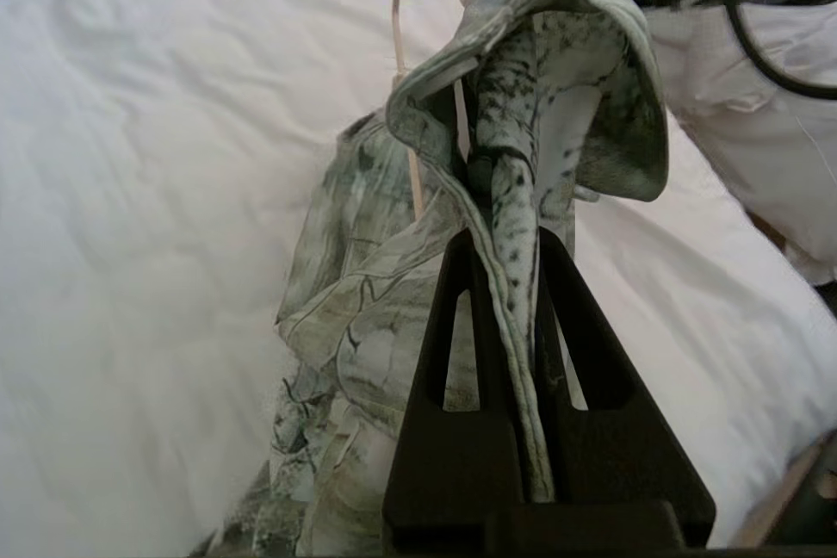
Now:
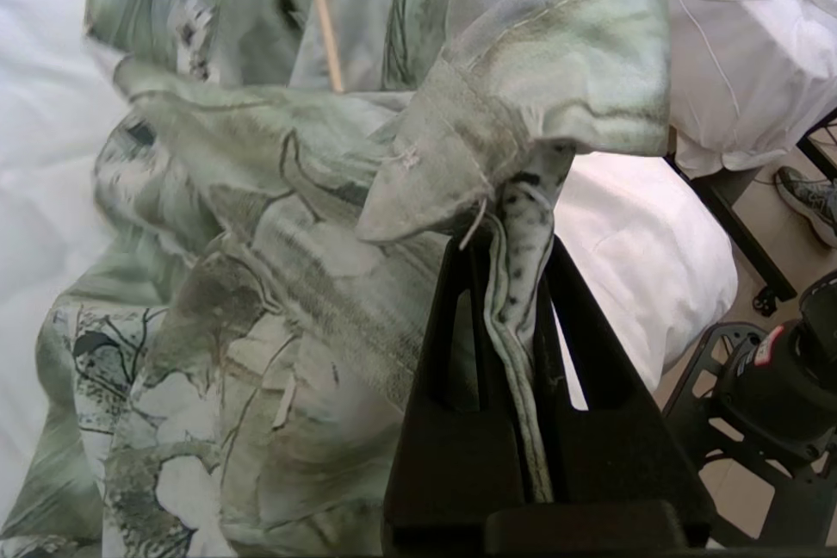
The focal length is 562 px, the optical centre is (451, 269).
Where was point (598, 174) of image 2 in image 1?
[729, 267]
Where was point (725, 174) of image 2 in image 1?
[834, 287]
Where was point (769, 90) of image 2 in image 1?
out of view
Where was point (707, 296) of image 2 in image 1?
[832, 397]
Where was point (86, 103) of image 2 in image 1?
[317, 166]
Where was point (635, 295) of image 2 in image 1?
[763, 385]
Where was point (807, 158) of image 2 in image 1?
out of view
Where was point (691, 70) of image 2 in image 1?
[806, 183]
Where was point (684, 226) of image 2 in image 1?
[811, 326]
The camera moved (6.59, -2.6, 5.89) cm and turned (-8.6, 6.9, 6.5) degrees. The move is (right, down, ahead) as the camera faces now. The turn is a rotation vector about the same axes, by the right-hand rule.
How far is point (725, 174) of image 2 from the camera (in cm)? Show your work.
In image 1: (834, 287)
Lens distortion: small
Without the rotation = (834, 287) rotated by (8.6, -6.9, -6.5) degrees = (741, 167)
Disparity in x = 741 - 725 = 16 px
Pixels from centre = 741 - 451 = 290 px
Depth = (focal length * move right - pixels from centre * move ahead) / disparity = (562 * 6.59 - 290 * 5.89) / 16 = (3703.58 - 1708.1) / 16 = 1995.48 / 16 = 124.7 cm
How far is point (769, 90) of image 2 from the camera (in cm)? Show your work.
In image 1: out of view, so can't triangulate
Depth by eye ≈ 88.2 cm
